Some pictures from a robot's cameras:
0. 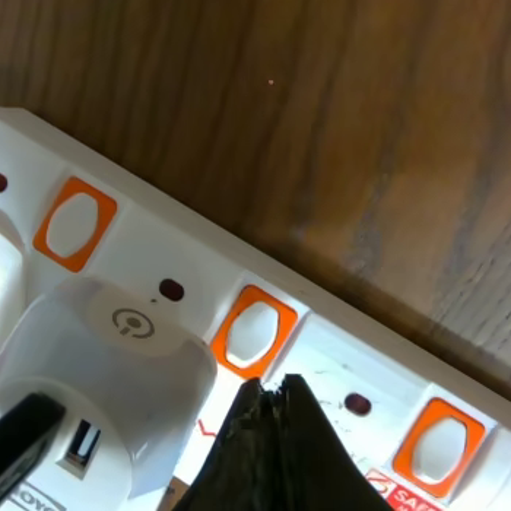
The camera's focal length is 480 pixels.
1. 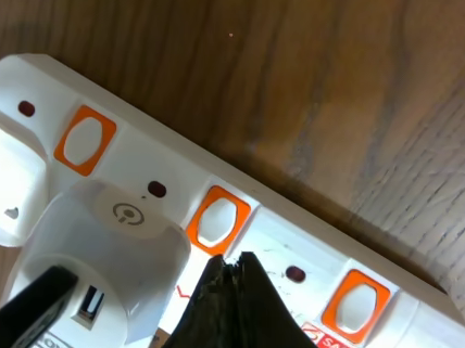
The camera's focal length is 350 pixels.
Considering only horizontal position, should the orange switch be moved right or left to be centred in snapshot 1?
right
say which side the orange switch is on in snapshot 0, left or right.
left
